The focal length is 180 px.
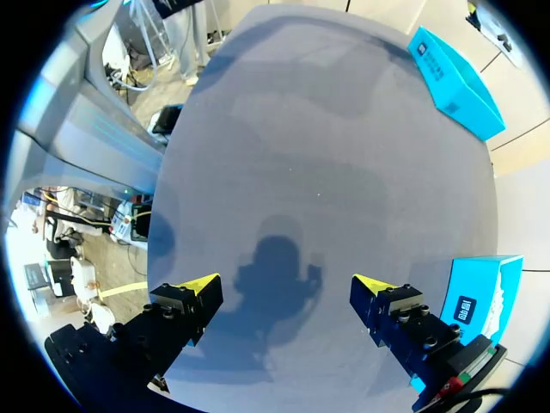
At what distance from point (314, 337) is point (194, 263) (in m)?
0.242

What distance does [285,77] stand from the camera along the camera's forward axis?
316 millimetres

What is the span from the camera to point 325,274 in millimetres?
269

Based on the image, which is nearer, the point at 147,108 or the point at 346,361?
the point at 346,361

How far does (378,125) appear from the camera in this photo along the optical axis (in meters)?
0.303

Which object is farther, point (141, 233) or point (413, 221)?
point (141, 233)

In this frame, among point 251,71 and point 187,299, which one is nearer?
point 187,299

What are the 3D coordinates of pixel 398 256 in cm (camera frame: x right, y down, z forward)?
(19.9, 8.1, 27.3)

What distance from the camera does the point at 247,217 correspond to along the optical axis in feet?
0.917

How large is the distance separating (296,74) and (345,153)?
0.720ft

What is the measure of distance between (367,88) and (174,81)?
6.236 ft

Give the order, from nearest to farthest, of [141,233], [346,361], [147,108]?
[346,361]
[141,233]
[147,108]

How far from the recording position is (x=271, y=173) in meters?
0.288

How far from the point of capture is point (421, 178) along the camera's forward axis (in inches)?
11.44

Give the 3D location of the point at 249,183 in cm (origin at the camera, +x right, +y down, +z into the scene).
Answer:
(-6.0, -4.5, 28.6)

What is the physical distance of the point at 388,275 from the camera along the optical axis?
26.9 cm

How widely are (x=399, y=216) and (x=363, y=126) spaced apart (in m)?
0.184

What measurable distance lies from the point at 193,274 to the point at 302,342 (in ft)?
0.729

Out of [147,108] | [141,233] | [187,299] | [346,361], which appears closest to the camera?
[187,299]

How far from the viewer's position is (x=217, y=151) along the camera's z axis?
29.3cm

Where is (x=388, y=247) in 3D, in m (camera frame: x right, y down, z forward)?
(0.177, 0.062, 0.275)

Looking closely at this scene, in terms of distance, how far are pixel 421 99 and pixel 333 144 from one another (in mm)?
347

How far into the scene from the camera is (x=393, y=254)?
273mm
